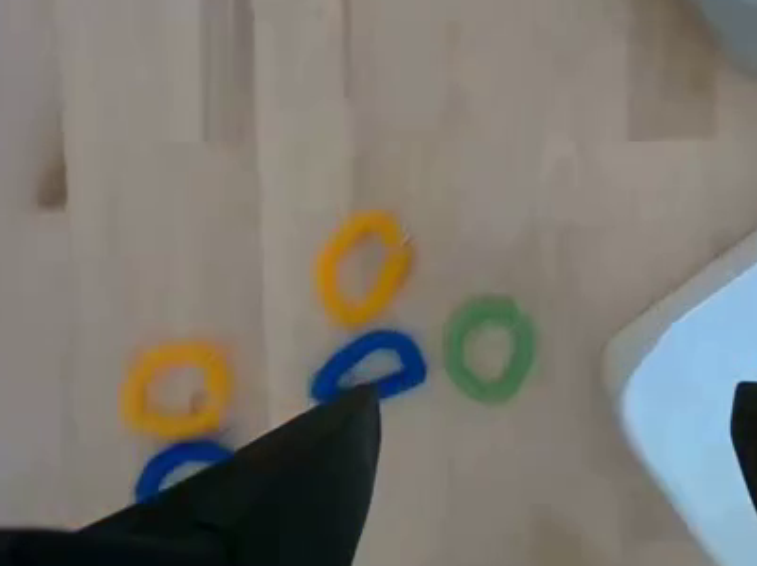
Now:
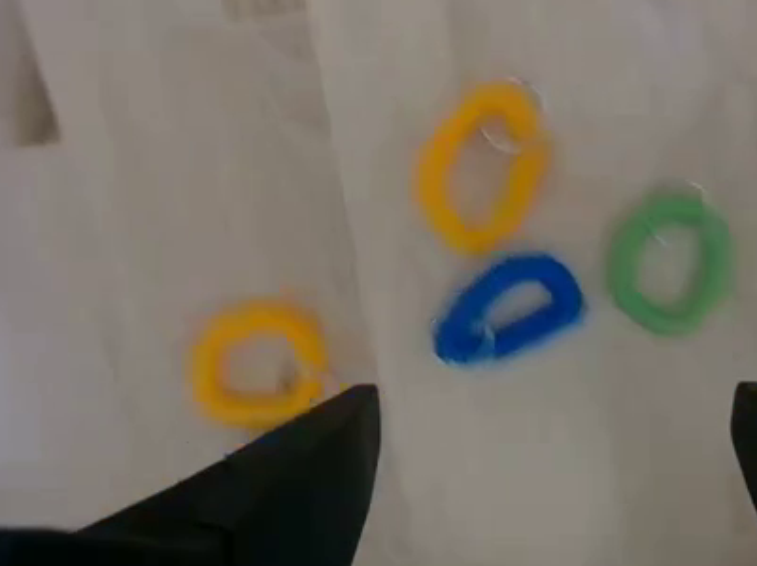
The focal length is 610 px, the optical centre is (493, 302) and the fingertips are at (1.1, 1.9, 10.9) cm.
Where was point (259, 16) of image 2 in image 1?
[225, 140]
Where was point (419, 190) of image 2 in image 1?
[315, 276]
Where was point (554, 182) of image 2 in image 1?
[412, 282]
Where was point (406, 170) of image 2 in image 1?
[308, 261]
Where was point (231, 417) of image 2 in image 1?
[150, 431]
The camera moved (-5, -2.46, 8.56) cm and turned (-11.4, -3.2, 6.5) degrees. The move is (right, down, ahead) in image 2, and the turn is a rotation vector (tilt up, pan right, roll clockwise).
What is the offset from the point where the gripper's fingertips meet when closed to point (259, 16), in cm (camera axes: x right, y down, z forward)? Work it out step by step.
In image 1: (225, 140)
Lens distortion: small
Corrected for the turn = (225, 140) rotated by (11.4, 3.2, -6.5) degrees = (223, 39)
Disparity in x = 223 - 259 = -36 px
Pixels from centre = 223 - 493 = -270 px
Depth = (focal length * move right - pixels from centre * move ahead) / disparity = (610 * (-5) - (-270) * 8.56) / (-36) = (-3050 - (-2311.2)) / (-36) = -738.8 / (-36) = 20.5 cm
Right of the camera: about -8.0 cm
Down from the camera: about -9.8 cm
Offset = (right, down, depth) - fingertips = (-8.0, -9.8, 20.5) - (1.1, 1.9, 10.9) = (-9.1, -11.7, 9.6) cm
Between the fingers? no
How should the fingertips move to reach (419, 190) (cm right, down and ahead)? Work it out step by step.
In image 1: (315, 276)
Lens distortion: small
Corrected for the turn = (315, 276) rotated by (11.4, 3.2, -6.5) degrees = (339, 172)
Disparity in x = 339 - 419 = -80 px
Pixels from centre = 339 - 493 = -154 px
Depth = (focal length * move right - pixels from centre * move ahead) / disparity = (610 * (-5) - (-154) * 8.56) / (-80) = (-3050 - (-1318.24)) / (-80) = -1731.76 / (-80) = 21.6 cm
Right of the camera = (x - centre x) * depth / focal length = (419 - 493) * 21.6 / 610 = -2.6 cm
Down from the camera = (y - centre y) * depth / focal length = (190 - 302) * 21.6 / 610 = -4.0 cm
Offset = (right, down, depth) - fingertips = (-2.6, -4.0, 21.6) - (1.1, 1.9, 10.9) = (-3.7, -5.9, 10.7) cm
Between the fingers? no
